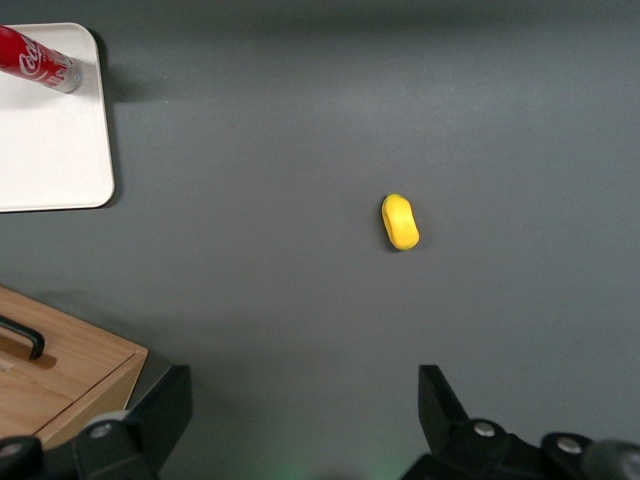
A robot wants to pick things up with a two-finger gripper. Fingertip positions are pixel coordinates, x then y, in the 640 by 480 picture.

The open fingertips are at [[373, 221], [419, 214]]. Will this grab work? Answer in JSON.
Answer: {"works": true}

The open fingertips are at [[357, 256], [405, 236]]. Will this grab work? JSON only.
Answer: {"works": false, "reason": "finger_hits_object"}

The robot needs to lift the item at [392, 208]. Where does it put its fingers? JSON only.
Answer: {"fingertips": [[378, 227], [416, 215]]}

